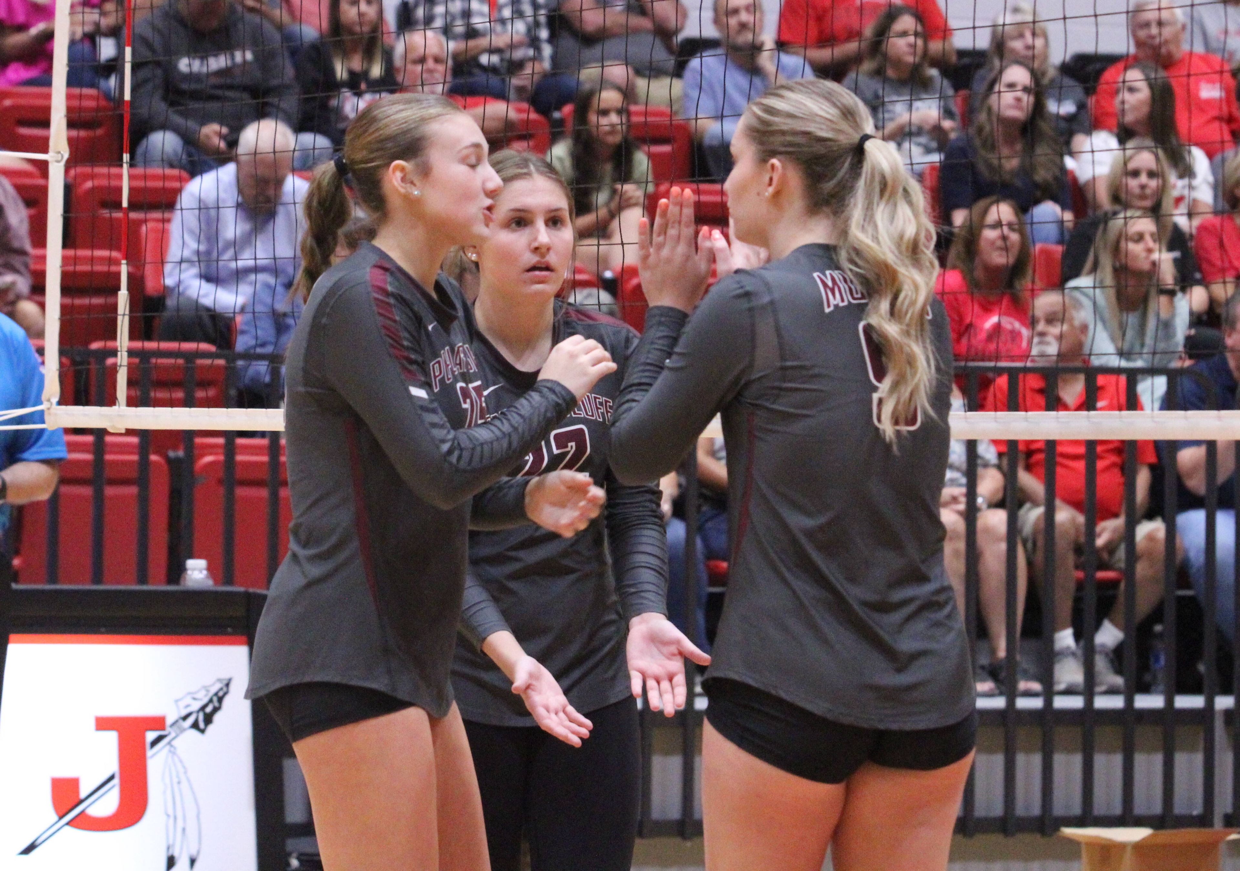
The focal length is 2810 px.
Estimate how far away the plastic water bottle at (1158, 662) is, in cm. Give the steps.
Edges: (1158, 623), (1157, 693)
Actual size ≈ 25.3 cm
Size in pixels = √((1158 − 1157)² + (693 − 623)²) = 70 px
Distance = focal length × actual size / size in pixels = 2810 × 25.3 / 70 = 1015.6 cm
